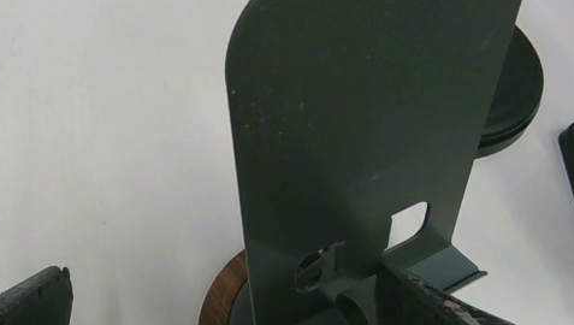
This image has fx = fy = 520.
Taking the wood-based phone stand at x=373, y=102 as the reference, the surface at x=171, y=202 is farther away by 12 centimetres.
The estimated depth of the surface at x=486, y=175 from the camera is 26 centimetres.
In the depth comparison of the surface at x=171, y=175 and the surface at x=425, y=112, the closer one is the surface at x=425, y=112.
Of the surface at x=289, y=37 and the surface at x=40, y=3, the camera is closer to the surface at x=289, y=37.
